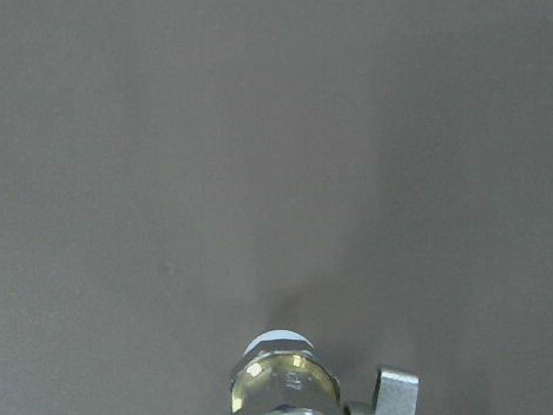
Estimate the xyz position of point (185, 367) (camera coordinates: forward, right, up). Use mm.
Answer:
(235, -39, -68)

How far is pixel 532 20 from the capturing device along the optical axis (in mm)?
220

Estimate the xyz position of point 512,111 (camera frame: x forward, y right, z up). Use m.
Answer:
(0.225, 0.095, 0.039)

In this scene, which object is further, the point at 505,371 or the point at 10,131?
the point at 505,371

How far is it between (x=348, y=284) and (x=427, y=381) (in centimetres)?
5.5

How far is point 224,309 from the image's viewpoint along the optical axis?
232 millimetres

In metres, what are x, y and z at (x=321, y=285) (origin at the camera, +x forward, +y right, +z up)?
(0.232, 0.019, -0.033)

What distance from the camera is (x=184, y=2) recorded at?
21.3 centimetres

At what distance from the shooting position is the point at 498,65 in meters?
0.222

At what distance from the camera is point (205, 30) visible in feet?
0.706

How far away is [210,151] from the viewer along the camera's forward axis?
222mm

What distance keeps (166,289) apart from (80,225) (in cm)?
4.5

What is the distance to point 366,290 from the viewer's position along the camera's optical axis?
0.233m

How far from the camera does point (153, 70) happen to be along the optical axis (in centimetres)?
21.7

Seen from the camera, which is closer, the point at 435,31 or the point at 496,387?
the point at 435,31

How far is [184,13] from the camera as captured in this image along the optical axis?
0.702 ft

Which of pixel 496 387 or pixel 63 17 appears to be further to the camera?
pixel 496 387

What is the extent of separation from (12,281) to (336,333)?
0.139m

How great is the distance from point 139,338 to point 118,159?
0.252 feet

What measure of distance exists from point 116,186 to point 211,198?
40mm

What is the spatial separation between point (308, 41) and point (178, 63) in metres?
0.053
